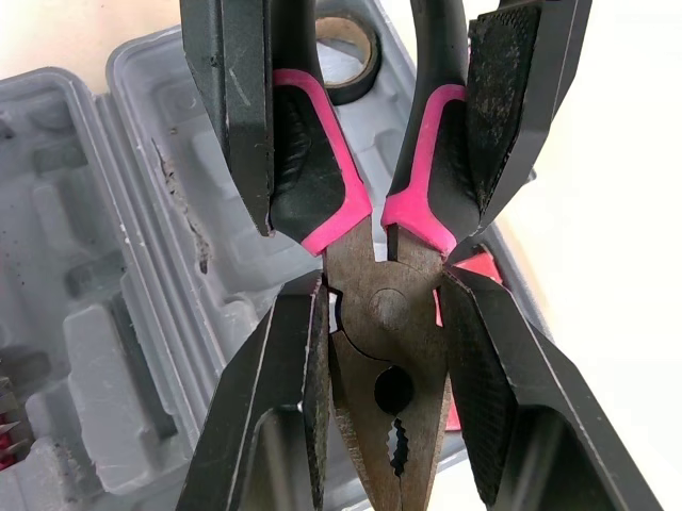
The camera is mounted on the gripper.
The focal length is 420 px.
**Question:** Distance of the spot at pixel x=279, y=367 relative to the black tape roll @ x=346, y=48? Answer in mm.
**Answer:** approx. 166 millimeters

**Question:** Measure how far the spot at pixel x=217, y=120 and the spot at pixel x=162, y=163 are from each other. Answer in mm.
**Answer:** approx. 107 millimeters

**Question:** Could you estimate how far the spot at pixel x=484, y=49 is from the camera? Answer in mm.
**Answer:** approx. 91 millimeters

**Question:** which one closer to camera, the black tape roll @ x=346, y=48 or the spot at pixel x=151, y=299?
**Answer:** the spot at pixel x=151, y=299

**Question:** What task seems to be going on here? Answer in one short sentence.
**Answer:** The gripper seems to be picking up a pair of pliers from a toolbox or putting it away.

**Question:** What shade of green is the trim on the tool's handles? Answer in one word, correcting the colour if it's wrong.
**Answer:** Pink

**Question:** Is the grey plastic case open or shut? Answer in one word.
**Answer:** Open

